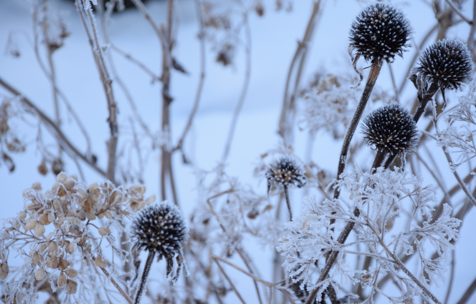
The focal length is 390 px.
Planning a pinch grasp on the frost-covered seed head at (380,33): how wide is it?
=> ~3.3 centimeters
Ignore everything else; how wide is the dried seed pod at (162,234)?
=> ~3.3 centimeters
